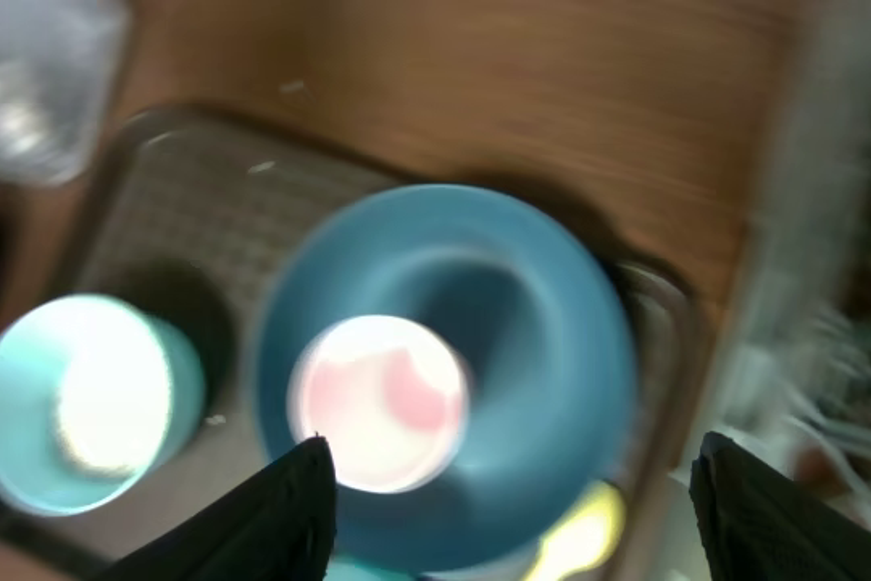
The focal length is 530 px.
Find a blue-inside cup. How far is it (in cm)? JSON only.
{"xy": [81, 323], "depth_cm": 30.9}
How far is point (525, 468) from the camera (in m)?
0.295
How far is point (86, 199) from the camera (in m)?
0.357
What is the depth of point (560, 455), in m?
0.284
